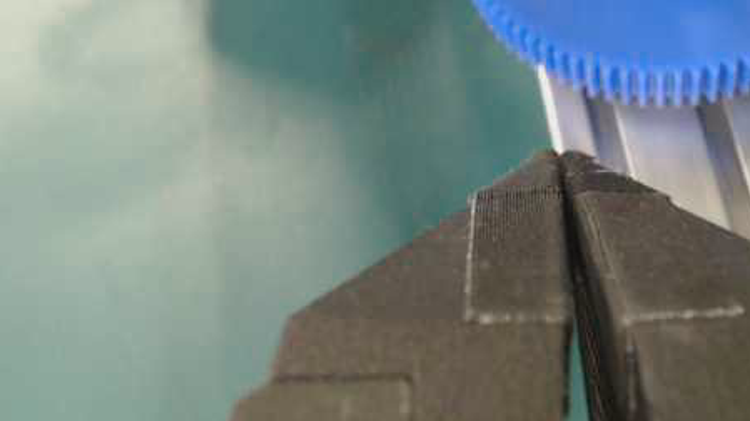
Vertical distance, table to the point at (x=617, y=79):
5.1 centimetres.
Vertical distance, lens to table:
29.0 centimetres.
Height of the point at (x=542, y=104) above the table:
0.0 centimetres.
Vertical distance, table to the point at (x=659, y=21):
5.6 centimetres.
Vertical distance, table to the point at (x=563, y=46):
5.6 centimetres.
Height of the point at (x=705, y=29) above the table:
5.5 centimetres.
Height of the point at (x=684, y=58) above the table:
5.5 centimetres.
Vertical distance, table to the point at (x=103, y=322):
0.0 centimetres.
